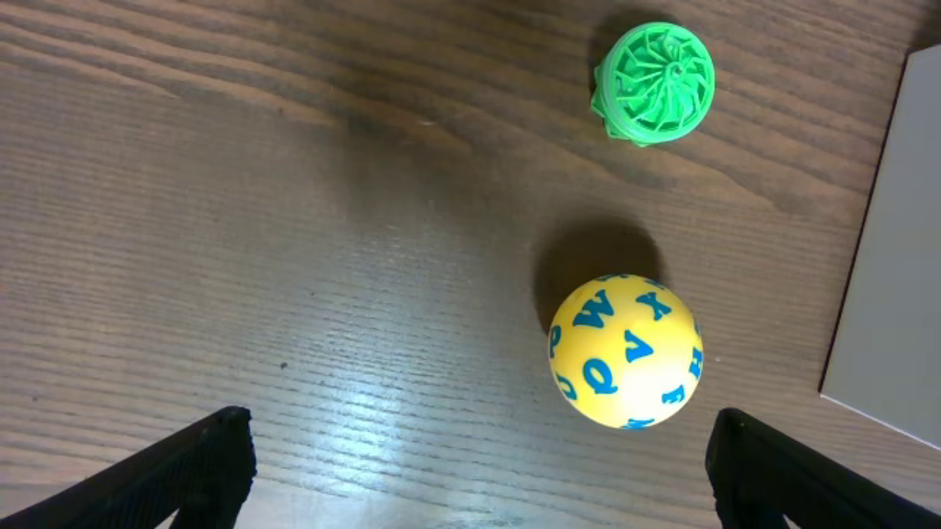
Prompt: To get to the yellow ball @ (625, 340), does the green toy @ (655, 74) need to travel up or down in the frame?
1) up
2) down
Response: 2

Prompt: Hey, can you tell me if the yellow ball @ (625, 340) is narrower than 4.8 in?
1) No
2) Yes
Response: 2

